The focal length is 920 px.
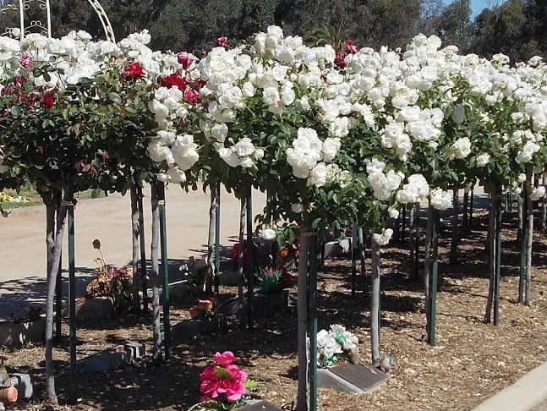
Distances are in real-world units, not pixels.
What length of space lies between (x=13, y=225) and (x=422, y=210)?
723 cm

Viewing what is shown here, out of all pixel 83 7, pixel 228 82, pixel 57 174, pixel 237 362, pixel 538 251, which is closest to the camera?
pixel 228 82

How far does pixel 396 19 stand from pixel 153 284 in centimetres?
2561

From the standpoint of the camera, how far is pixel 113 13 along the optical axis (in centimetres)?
3177

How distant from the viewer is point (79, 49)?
20.2 ft

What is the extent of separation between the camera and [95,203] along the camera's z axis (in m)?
18.9

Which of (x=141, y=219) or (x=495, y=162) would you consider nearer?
(x=495, y=162)

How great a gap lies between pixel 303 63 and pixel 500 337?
12.1ft

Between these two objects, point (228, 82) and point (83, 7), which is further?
point (83, 7)

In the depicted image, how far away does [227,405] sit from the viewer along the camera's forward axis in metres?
5.61

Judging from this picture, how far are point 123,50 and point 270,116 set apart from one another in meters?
1.55

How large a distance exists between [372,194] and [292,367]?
7.47 ft

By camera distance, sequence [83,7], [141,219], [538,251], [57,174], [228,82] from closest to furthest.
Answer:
[228,82] → [57,174] → [141,219] → [538,251] → [83,7]

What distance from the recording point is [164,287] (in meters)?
7.16

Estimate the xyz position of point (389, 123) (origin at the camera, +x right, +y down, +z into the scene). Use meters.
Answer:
(0.68, -0.48, 5.47)

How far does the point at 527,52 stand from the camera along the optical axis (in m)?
30.8

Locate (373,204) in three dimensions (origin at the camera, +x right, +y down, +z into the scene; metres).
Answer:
(0.56, -0.01, 5.17)

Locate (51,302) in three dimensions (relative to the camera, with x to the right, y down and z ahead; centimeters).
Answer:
(-143, 62, 588)

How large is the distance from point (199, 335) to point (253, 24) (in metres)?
23.7

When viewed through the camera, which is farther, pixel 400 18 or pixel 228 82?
pixel 400 18

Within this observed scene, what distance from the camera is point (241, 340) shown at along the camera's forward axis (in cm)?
789

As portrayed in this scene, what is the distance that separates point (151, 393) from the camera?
644cm

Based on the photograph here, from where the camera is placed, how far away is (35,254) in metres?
12.7
